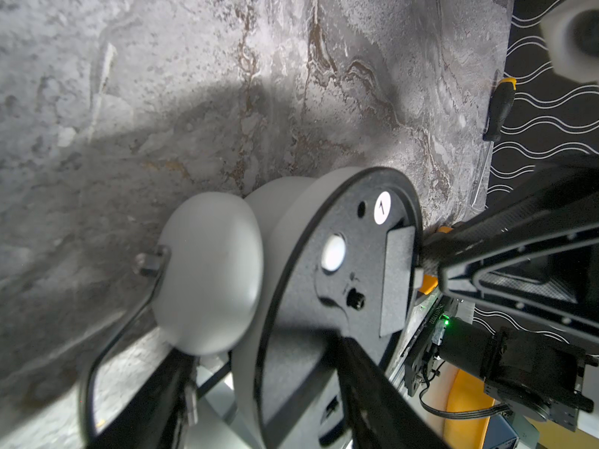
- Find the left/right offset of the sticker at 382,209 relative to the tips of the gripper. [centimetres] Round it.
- right: 4 centimetres
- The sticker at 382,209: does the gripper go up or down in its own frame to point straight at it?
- up
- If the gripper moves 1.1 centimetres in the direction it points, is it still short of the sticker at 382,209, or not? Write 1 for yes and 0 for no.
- 1
